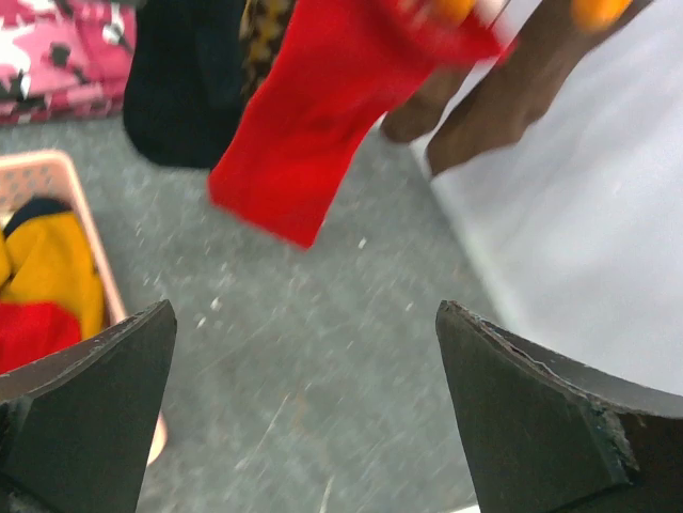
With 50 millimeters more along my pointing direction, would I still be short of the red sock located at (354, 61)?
yes
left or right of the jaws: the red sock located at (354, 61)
right
